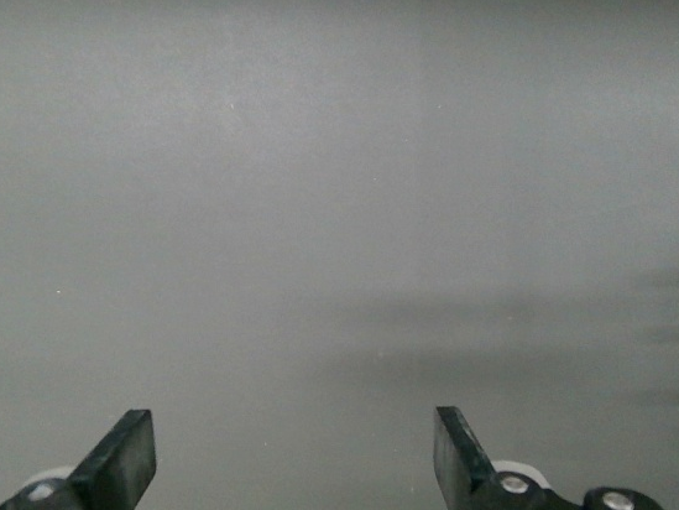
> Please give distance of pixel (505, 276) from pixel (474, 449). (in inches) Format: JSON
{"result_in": 18}
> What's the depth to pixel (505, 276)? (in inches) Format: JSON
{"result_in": 22}
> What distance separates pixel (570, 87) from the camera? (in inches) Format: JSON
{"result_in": 21}
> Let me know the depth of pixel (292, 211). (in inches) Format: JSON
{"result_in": 21}
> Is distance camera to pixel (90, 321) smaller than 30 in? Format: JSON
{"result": true}
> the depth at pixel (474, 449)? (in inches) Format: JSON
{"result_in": 5}
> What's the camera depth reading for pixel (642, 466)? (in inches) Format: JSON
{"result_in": 24}
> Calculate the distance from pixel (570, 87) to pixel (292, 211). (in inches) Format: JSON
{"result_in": 13}
